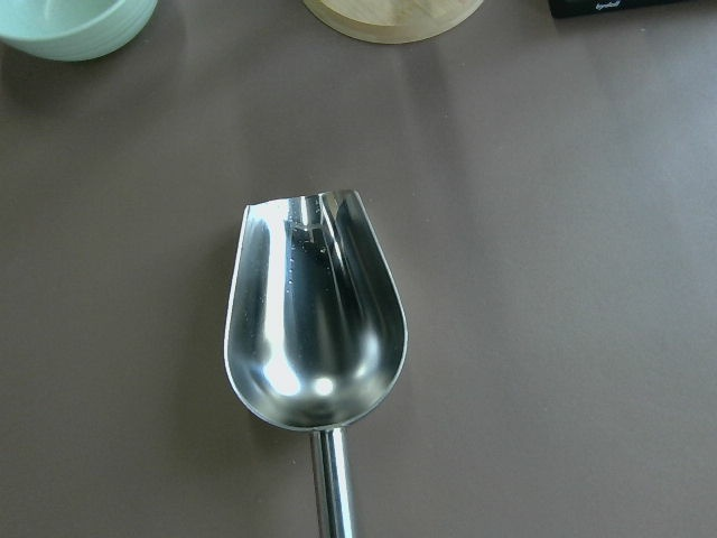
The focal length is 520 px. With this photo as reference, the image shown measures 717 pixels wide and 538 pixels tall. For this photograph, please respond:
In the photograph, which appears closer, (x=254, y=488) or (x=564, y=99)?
(x=254, y=488)

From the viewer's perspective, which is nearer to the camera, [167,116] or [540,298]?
[540,298]

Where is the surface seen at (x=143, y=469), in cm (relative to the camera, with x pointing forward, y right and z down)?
(30.0, -12.5, 11.7)

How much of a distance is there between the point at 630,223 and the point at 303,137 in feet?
0.696

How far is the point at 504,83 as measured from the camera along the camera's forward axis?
0.342 metres

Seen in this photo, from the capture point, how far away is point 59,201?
34.2 centimetres

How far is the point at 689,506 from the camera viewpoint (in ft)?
0.913

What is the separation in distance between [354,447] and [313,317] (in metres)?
0.078

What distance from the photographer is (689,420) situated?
0.945 ft

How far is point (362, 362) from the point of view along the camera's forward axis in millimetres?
284

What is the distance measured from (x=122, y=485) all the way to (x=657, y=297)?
1.083 ft

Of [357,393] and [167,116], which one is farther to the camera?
[167,116]

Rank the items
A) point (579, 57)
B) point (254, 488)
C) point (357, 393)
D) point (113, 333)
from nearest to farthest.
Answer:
1. point (357, 393)
2. point (254, 488)
3. point (113, 333)
4. point (579, 57)

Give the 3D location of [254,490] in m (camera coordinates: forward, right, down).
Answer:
(0.294, -0.060, 0.126)

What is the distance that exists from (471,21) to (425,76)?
52 millimetres

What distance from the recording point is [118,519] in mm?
295

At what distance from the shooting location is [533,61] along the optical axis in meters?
0.344

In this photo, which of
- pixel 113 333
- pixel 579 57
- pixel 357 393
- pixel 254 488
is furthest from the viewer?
pixel 579 57

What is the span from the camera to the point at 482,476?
0.945 feet

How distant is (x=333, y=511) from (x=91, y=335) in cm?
18.3

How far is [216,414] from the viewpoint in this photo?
1.000 ft

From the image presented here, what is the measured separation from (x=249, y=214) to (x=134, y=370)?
0.117 m

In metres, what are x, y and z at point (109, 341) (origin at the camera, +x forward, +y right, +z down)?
(0.319, -0.154, 0.045)
